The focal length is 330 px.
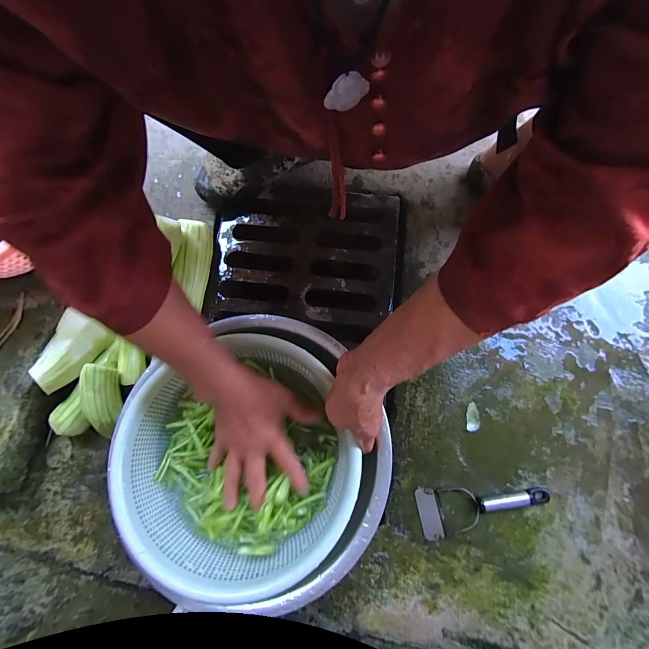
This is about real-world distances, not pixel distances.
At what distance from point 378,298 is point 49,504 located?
0.55 meters

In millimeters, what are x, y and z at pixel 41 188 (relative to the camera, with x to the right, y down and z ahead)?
(-164, -79, 190)

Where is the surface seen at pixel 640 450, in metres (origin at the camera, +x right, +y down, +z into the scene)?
(0.443, 0.177, 0.459)

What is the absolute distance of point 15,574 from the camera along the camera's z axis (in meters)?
0.40

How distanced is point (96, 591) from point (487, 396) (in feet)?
1.83

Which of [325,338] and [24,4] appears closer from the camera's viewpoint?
[24,4]

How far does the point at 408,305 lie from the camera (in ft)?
0.96

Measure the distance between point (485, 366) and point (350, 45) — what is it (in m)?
0.44

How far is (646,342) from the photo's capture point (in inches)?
19.62

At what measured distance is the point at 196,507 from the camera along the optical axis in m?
0.41

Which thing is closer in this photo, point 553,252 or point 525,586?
point 553,252

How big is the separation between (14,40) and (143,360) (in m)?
0.37

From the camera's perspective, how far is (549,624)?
0.40 metres

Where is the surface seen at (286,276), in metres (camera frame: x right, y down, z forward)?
(-0.061, -0.078, 0.528)

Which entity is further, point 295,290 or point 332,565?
point 295,290

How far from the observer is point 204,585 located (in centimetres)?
34.4

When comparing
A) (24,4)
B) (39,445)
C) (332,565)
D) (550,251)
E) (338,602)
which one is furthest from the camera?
(39,445)

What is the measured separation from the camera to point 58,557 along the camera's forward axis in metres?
0.43

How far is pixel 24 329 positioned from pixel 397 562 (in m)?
0.59

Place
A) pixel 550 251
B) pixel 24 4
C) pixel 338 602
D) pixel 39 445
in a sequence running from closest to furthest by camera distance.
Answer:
pixel 24 4, pixel 550 251, pixel 338 602, pixel 39 445

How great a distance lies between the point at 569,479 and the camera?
447 mm

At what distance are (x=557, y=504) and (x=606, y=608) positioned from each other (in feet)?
0.41

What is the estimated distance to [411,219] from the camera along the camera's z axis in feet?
1.83
